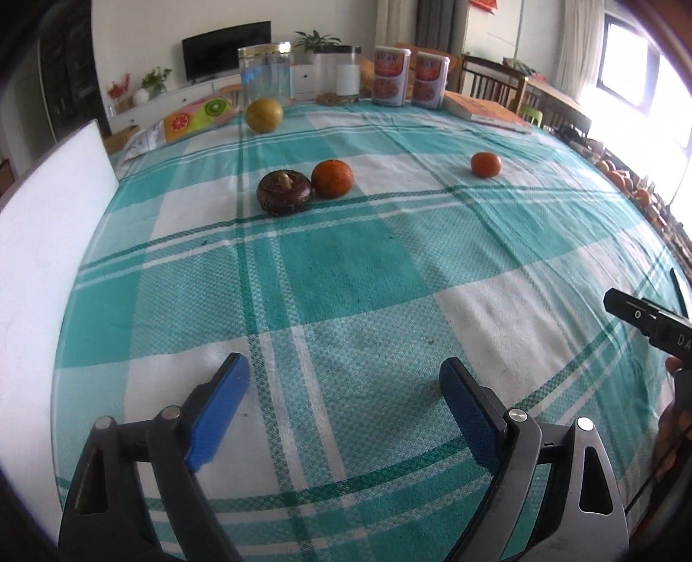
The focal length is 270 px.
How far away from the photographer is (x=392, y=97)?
38.2 cm

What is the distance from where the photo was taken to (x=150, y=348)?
0.115m

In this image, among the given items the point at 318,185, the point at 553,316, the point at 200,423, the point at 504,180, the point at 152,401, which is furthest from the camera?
the point at 504,180

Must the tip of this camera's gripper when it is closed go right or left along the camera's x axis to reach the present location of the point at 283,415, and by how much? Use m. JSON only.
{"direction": "left", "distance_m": 0.025}

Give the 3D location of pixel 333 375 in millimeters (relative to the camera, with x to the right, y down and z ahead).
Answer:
(-4, 40, 115)

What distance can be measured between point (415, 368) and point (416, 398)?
15 millimetres

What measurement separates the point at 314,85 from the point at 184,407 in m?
0.503

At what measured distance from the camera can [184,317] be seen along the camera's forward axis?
12.9 cm

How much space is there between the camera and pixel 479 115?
37.8 cm

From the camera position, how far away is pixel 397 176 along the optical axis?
0.733 feet

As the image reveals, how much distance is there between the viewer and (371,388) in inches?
4.38

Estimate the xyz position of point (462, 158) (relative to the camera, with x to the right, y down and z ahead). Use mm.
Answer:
(142, -152, 268)

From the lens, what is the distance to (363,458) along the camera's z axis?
0.092 m

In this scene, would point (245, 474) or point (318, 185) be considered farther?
point (318, 185)

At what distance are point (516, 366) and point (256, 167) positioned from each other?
262 mm

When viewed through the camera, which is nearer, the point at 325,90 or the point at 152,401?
the point at 152,401

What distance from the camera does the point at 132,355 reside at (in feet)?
0.364

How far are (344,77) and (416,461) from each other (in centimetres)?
49.3

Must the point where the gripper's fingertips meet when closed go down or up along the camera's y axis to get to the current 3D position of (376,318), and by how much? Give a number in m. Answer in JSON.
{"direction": "up", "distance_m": 0.019}

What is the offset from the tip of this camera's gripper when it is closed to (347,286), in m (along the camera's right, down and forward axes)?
(0.003, -0.035, 0.014)

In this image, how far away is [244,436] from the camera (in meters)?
0.095

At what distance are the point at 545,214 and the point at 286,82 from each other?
40.7cm

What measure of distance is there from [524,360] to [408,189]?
160mm

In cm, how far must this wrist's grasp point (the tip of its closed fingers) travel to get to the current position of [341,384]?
2.0

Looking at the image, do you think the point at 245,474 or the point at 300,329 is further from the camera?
the point at 300,329

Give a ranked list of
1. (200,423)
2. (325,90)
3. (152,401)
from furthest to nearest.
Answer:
(325,90) > (152,401) > (200,423)

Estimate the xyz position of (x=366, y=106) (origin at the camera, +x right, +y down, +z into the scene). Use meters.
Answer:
(0.043, -0.310, 0.386)
